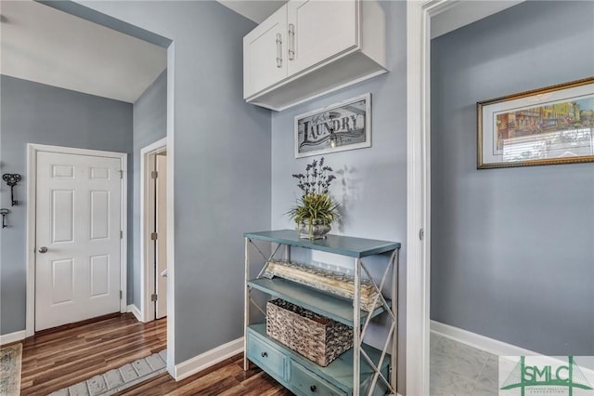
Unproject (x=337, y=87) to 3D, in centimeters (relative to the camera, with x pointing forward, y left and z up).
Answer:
(194, -28, 77)

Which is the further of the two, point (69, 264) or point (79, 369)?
point (69, 264)

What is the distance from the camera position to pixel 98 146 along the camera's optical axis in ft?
10.8

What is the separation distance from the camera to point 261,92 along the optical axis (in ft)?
6.76

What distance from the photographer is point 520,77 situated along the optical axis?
2.11 m

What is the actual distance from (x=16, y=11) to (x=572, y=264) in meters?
4.27

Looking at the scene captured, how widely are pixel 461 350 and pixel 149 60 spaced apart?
150 inches

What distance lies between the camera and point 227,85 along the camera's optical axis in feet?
7.39

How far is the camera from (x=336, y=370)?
1548 mm

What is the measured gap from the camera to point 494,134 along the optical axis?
2.23 m

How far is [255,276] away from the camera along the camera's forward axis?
96.7 inches

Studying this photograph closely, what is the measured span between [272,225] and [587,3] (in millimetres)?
2731

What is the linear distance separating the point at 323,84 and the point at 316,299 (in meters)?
1.43

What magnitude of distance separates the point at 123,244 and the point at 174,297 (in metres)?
1.94

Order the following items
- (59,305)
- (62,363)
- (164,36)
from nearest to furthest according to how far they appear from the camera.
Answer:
(164,36) → (62,363) → (59,305)

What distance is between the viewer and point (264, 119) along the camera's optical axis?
249 centimetres

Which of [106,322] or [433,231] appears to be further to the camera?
[106,322]

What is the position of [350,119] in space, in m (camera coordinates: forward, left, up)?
(1.88, -0.36, 0.54)

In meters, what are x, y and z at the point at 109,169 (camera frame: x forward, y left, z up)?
(3.35, 2.29, 0.34)

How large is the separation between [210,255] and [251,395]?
38.8 inches

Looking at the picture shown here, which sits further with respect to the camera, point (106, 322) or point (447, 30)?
point (106, 322)

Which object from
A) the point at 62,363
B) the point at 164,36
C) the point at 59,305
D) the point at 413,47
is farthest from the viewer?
the point at 59,305

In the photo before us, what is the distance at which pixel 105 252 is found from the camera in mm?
3301
